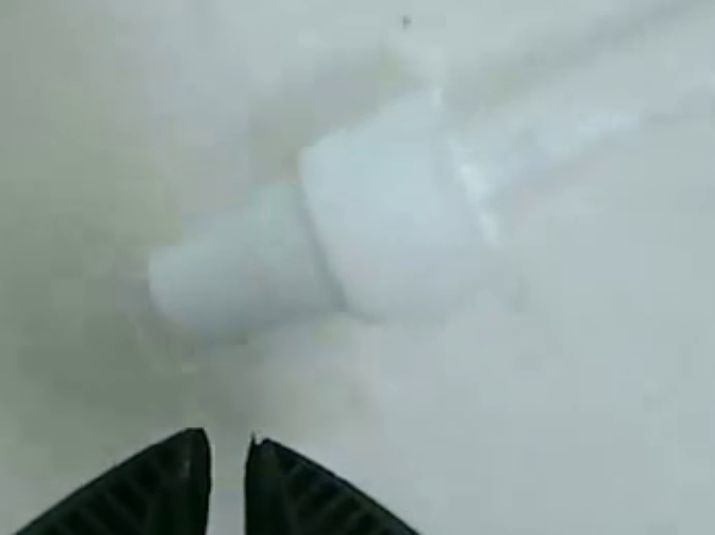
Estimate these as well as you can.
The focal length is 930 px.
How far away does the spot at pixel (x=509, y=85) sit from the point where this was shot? 0.150 meters
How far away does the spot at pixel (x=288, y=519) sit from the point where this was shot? 0.114 meters
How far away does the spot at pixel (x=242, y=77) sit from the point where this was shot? 0.148 meters
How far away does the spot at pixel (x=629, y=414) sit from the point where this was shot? 0.165 meters
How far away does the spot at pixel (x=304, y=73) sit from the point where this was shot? 0.148 meters
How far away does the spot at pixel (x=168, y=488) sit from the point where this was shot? 0.116 meters
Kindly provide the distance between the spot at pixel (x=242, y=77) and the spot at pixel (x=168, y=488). 0.066 meters
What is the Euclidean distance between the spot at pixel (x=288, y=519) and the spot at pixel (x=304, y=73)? 0.070 meters
